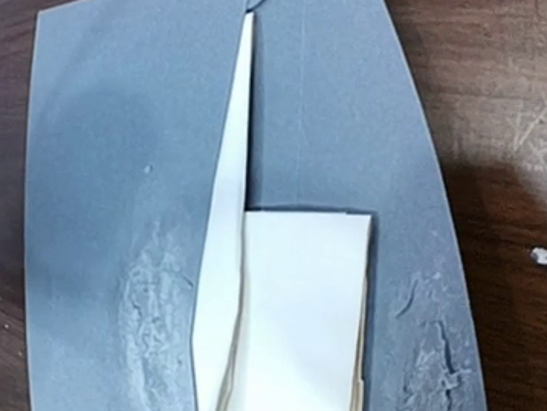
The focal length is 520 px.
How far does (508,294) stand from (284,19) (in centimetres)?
9.1

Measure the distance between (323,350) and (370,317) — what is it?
0.052 ft

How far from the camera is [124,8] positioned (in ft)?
0.528

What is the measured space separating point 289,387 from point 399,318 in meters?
0.036

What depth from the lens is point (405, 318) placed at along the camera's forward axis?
123mm

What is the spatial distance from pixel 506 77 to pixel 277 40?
2.40 inches

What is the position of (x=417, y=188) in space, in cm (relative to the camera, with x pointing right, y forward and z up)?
(3.5, 12.1, 0.4)

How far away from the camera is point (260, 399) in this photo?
0.460 ft

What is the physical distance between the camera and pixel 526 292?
11.2 cm

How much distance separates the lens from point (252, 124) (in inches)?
5.59

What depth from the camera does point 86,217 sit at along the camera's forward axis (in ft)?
0.555

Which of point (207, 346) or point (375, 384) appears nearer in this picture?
point (375, 384)

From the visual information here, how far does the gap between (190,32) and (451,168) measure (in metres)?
0.085

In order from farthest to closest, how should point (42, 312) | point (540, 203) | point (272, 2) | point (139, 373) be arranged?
1. point (42, 312)
2. point (139, 373)
3. point (272, 2)
4. point (540, 203)

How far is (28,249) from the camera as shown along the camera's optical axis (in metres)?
0.185

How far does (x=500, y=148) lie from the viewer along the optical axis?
4.51 inches

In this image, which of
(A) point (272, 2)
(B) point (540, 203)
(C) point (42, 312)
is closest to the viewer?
(B) point (540, 203)

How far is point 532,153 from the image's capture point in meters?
0.111

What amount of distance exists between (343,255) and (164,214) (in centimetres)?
5.7

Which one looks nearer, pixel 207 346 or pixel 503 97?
pixel 503 97

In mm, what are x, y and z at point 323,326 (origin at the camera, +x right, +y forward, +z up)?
(13, 131, -31)

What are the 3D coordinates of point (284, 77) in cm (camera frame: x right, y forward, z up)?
(0.3, 13.7, 3.4)

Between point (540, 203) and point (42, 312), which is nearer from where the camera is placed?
point (540, 203)
